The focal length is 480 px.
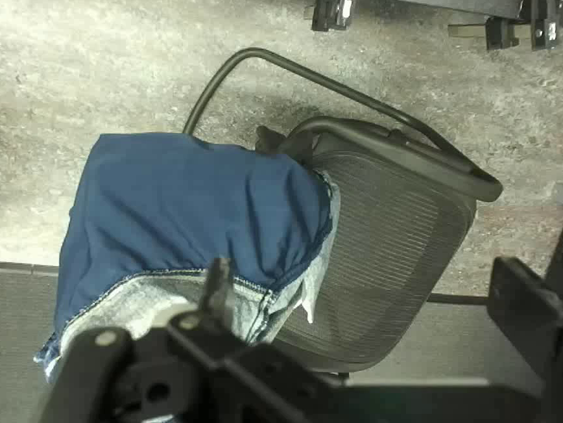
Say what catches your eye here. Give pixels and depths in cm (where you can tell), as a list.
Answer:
- curved tube (333,84): 131.9 cm
- mesh panel (403,217)
- floor (12,108): 126.7 cm
- chair (383,269): 106.9 cm

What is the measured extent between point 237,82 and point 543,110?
2.962ft

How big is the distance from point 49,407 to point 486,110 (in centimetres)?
150.9

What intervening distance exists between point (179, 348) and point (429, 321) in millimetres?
1692

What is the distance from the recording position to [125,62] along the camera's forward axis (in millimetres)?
1255

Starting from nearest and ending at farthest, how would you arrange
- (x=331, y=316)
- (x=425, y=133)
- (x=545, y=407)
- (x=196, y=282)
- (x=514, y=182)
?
(x=545, y=407)
(x=196, y=282)
(x=331, y=316)
(x=425, y=133)
(x=514, y=182)

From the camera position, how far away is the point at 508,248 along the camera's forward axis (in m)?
1.602

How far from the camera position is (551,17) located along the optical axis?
0.832 m

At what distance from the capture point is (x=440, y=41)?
4.338 feet

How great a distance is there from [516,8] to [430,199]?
0.382m

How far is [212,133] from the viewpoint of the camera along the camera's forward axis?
1.354 meters

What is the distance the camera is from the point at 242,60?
128.2 cm

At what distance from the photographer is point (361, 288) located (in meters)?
1.082

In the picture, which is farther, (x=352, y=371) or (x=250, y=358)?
(x=352, y=371)

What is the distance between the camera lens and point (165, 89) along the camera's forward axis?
129.3 centimetres

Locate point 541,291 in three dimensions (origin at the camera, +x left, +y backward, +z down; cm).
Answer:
(-7.0, -13.1, 2.2)

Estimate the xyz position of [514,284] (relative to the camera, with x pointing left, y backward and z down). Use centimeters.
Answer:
(-6.9, -14.3, 2.2)

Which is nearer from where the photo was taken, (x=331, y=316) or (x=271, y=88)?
(x=331, y=316)
